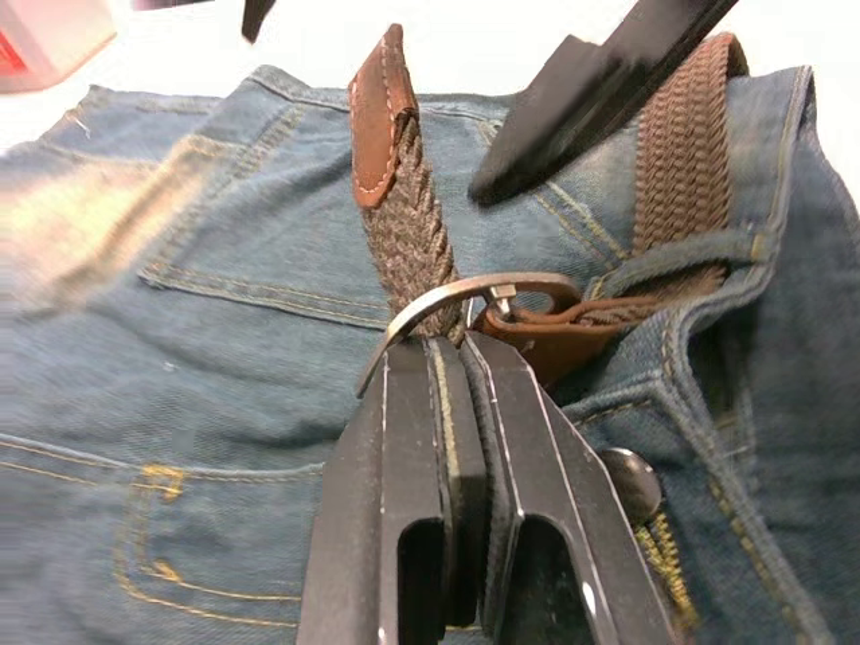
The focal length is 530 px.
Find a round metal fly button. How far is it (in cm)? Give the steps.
Pixel: (634, 477)
Opposite edges: (620, 448), (650, 516)
Span in pixels = √((650 - 620)² + (516 - 448)²) = 74 px
Physical span ≈ 1.3 cm
Distance = focal length · physical span / span in pixels = 530 · 1.3 / 74 = 9.3 cm
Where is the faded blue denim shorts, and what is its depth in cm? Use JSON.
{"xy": [198, 312], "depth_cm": 23.0}
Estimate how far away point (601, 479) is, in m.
0.063
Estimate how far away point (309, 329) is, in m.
0.210
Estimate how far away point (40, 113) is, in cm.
47.1
